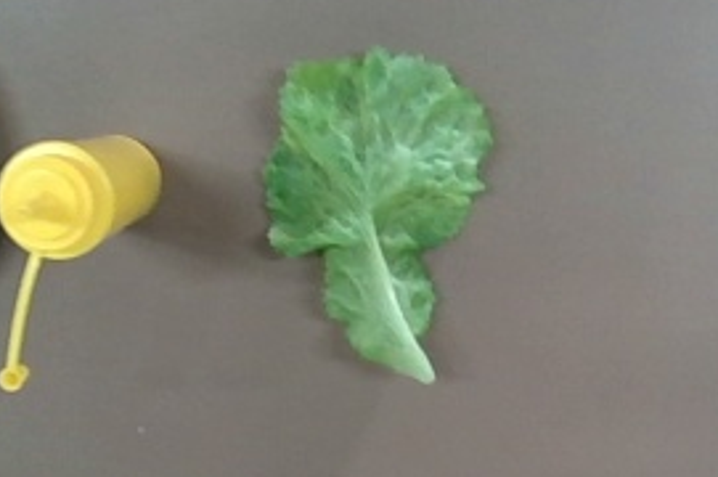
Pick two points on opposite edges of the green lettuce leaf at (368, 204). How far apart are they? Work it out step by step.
Actual size ≈ 14.0 cm
Edge pixels: (344, 324), (399, 56)
Size in the image = √((399 - 344)² + (324 - 56)²) = 274 px
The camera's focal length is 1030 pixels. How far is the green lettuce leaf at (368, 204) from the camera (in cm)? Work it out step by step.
Depth = focal length × actual size / size in the image = 1030 × 14.0 / 274 = 52.6 cm
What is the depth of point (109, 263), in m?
0.564
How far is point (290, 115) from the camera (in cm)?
51.8
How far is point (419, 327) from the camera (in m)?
0.553
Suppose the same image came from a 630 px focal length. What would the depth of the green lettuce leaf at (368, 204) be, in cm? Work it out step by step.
Depth = focal length × actual size / size in the image = 630 × 14.0 / 274 = 32.2 cm
